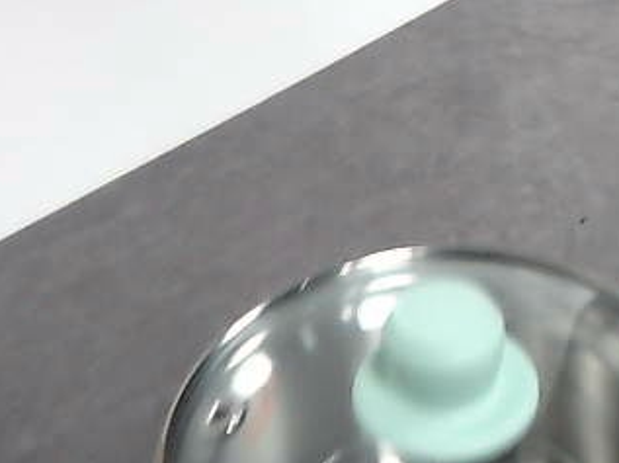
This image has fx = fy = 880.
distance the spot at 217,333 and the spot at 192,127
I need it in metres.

About 0.225 m.

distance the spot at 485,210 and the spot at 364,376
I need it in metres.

About 0.348 m.

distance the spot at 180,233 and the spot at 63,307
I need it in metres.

About 0.089 m.

